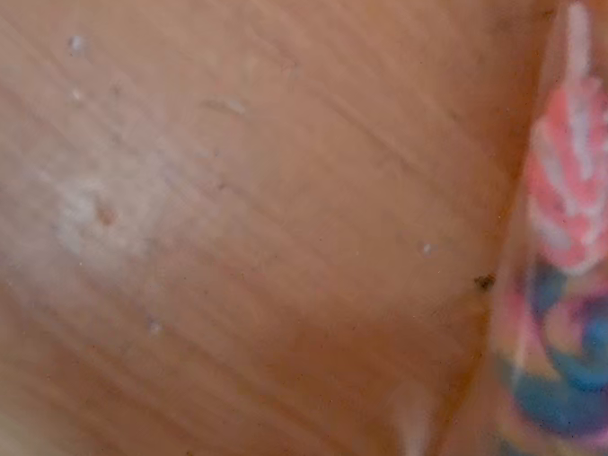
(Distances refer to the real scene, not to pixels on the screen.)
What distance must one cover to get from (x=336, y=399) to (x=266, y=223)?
2.9 cm

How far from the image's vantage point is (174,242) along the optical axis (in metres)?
0.093

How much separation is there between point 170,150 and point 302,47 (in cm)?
2.4

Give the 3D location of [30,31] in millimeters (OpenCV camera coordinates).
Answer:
(-36, -25, 85)

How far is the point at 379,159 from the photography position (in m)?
0.089

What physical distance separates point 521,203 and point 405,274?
0.020m

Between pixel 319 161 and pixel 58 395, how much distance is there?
0.052 m

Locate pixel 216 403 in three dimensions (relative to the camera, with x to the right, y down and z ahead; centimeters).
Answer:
(-1.3, 2.5, 9.9)

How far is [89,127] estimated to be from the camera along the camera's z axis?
89mm

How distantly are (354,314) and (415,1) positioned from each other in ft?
0.148

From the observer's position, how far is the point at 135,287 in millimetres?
95

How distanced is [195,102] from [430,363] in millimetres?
52

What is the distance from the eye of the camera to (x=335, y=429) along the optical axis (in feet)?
0.329

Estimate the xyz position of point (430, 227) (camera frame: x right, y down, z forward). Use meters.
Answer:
(0.020, 0.000, 0.091)

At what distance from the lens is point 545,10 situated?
0.268 ft

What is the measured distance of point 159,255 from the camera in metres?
0.094

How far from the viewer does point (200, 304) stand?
0.313 feet

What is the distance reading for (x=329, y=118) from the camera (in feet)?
0.287
